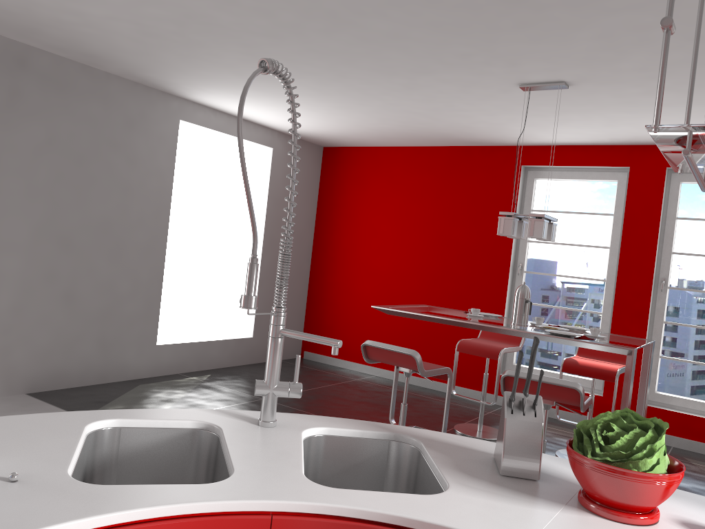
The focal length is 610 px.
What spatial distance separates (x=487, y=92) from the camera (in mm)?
4380

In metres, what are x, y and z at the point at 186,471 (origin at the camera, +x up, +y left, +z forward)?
(-0.53, 0.43, 1.57)

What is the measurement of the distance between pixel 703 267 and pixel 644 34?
298 cm

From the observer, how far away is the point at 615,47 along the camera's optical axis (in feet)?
10.7

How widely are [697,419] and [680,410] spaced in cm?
18

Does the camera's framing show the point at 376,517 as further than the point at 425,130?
No

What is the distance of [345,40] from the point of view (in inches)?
143

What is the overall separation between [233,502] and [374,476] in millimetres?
620

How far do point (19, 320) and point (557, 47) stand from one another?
4166 mm

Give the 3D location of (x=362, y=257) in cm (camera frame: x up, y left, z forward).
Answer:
(8, -12, 708)

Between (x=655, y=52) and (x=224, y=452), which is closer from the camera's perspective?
(x=224, y=452)

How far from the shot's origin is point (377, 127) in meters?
5.97

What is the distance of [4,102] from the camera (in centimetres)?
435

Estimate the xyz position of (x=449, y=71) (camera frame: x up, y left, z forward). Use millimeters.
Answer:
(1262, -639, 4004)

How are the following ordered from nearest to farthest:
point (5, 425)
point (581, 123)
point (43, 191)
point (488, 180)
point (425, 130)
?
point (5, 425)
point (43, 191)
point (581, 123)
point (425, 130)
point (488, 180)

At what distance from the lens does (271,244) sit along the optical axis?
6866mm

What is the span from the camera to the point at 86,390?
16.3 ft

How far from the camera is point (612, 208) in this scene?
5.72 metres

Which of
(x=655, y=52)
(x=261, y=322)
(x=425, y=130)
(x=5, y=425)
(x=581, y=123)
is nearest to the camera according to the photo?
(x=5, y=425)

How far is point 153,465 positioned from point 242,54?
3.23m

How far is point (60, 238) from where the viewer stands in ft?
15.7

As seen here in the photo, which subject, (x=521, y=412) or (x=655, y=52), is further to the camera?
(x=655, y=52)

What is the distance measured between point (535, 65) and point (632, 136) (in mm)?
1993
